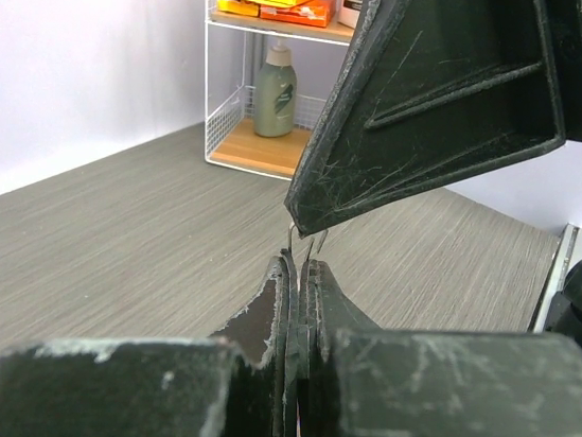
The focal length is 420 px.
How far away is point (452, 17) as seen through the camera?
0.106 m

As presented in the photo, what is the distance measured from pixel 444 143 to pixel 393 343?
96 millimetres

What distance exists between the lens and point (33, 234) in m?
0.563

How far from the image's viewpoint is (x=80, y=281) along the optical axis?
1.659 ft

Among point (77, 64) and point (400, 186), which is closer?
point (400, 186)

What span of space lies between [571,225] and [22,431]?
0.866 metres

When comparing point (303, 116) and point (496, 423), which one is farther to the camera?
point (303, 116)

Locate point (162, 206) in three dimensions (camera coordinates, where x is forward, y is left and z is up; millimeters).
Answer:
(644, 195, 18)

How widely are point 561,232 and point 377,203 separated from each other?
0.776 meters

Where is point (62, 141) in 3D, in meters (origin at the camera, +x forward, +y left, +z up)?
(0.696, 0.375, 0.126)

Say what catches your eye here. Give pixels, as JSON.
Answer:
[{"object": "keyring", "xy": [289, 241]}]

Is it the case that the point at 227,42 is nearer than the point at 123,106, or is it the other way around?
the point at 123,106

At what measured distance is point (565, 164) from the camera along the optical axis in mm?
682

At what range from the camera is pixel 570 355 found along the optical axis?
0.033 metres

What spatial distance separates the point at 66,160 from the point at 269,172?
343 mm

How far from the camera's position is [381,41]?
4.08 inches

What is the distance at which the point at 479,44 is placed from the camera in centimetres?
10.8

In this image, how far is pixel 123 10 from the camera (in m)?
0.693
